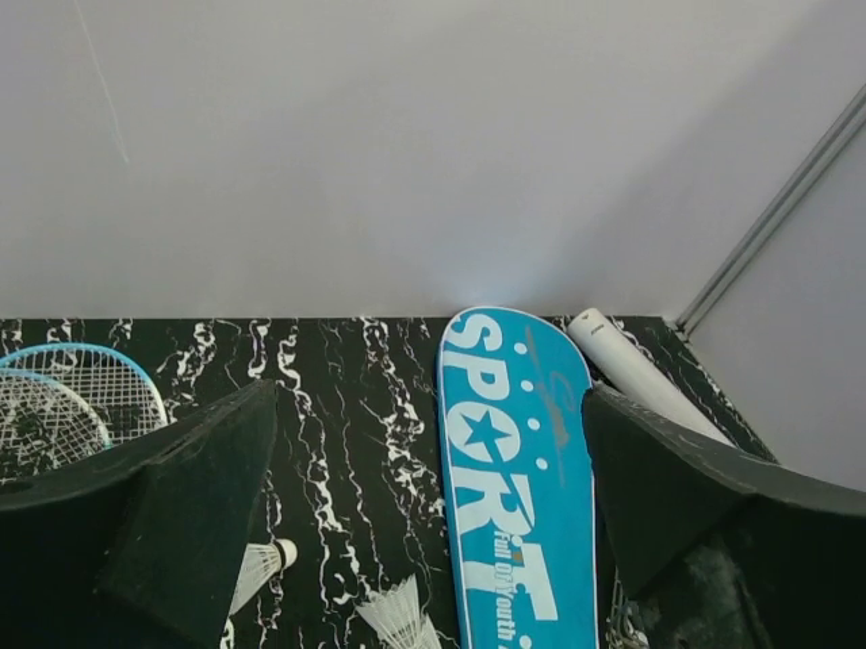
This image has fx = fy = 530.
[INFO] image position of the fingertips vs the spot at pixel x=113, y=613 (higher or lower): higher
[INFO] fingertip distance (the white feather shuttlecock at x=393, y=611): 0.402 meters
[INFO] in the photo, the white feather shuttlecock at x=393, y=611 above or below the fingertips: below
